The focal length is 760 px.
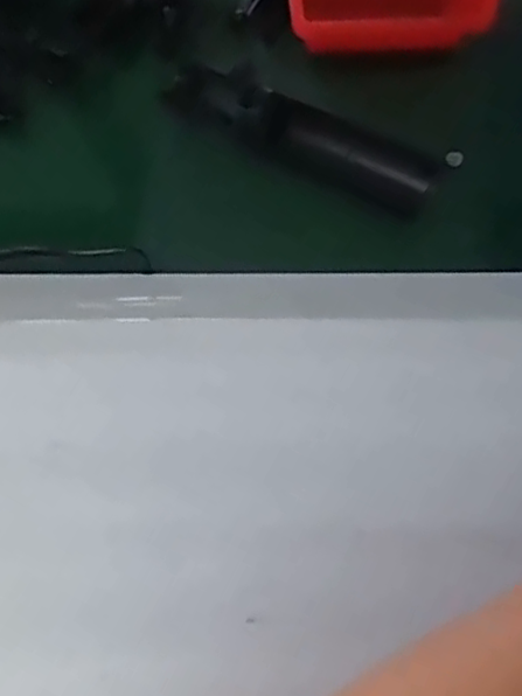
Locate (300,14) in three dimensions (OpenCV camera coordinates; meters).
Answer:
(0.021, -0.175, 0.411)

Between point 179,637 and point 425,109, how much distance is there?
34.9 cm

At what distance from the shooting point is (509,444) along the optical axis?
33.3cm

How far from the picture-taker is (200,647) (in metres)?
0.303

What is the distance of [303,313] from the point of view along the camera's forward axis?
37.3cm

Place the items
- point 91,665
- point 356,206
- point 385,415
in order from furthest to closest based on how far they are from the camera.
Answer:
point 356,206
point 385,415
point 91,665

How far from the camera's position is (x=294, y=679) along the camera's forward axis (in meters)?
0.299

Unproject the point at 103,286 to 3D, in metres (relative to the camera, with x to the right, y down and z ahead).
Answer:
(-0.080, -0.031, 0.393)

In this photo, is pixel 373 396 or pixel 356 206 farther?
pixel 356 206

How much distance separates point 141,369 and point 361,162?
0.170 meters

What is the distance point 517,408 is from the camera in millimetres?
342

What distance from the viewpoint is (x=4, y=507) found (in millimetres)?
333

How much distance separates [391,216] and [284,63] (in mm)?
122

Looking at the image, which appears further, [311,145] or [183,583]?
[311,145]

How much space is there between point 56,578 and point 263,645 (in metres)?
0.091

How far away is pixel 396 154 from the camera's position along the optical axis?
16.28 inches

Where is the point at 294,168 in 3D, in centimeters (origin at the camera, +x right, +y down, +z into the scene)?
(1.9, -10.1, 43.5)

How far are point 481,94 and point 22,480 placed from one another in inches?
13.66

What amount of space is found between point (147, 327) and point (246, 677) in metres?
0.167

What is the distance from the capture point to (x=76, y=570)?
0.319 m

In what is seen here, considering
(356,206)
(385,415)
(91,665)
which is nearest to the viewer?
(91,665)

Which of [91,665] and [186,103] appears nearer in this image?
[91,665]

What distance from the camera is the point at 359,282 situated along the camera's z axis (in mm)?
385
